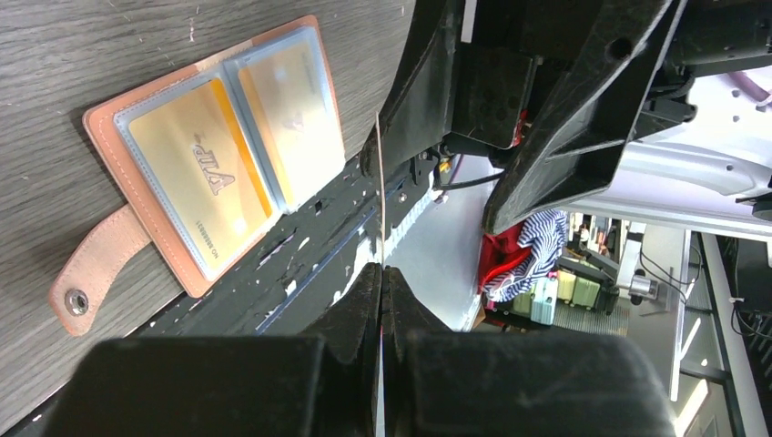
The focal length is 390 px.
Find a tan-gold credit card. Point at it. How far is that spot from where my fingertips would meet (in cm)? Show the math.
Where the fingertips would meet: pixel (379, 268), depth ~ 14.9 cm
Tan-gold credit card: pixel (186, 134), depth ~ 18.2 cm
Ahead = object depth - fingertip depth = 18.2 - 14.9 = 3.3 cm
Right of the fingertips ~ -9.0 cm
Down from the fingertips ~ -5.8 cm
Distance = sqrt(ahead**2 + right**2 + down**2) = sqrt(3.3**2 + (-9.0)**2 + (-5.8)**2) = 11.2 cm
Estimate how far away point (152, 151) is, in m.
0.17
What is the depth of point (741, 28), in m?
0.18
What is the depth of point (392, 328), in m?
0.08
